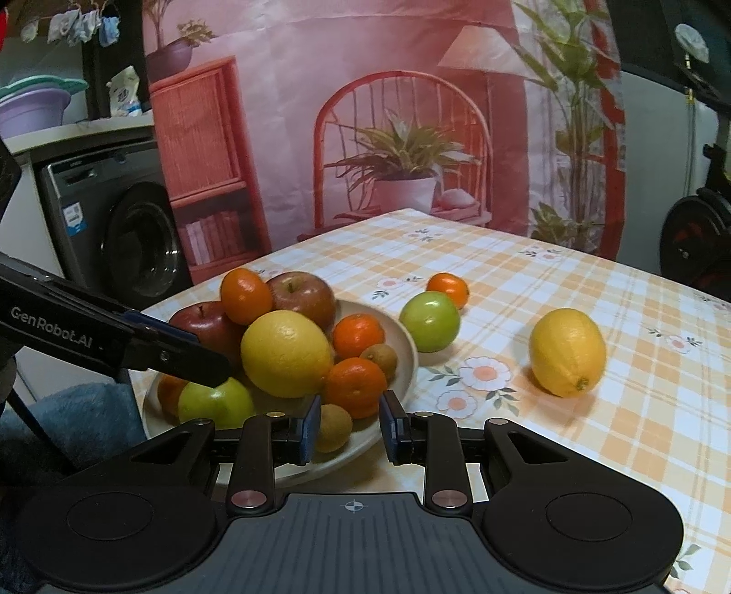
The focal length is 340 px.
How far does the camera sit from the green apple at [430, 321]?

~24.2 centimetres

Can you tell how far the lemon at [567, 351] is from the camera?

~17.3 centimetres

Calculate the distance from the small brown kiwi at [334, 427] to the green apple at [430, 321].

~11.1 centimetres

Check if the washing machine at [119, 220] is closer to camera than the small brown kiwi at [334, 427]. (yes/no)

No

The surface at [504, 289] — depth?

~33.5 centimetres

